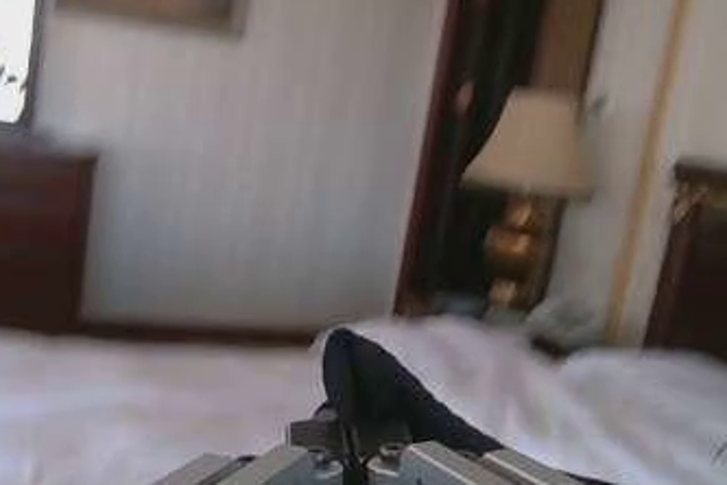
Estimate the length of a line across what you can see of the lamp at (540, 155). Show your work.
Actual size ≈ 59.7 cm
Edges: (488, 261), (570, 97)
Apparent size = √((570 − 488)² + (261 − 97)²) = 183 px
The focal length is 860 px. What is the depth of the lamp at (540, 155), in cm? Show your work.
Distance from the camera = focal length × actual size / apparent size = 860 × 59.7 / 183 = 280.6 cm
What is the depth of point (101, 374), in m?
1.645
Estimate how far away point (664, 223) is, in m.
2.570
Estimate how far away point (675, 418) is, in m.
1.912
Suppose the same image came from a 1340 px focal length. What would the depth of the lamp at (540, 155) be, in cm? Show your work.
Distance from the camera = focal length × actual size / apparent size = 1340 × 59.7 / 183 = 437.1 cm
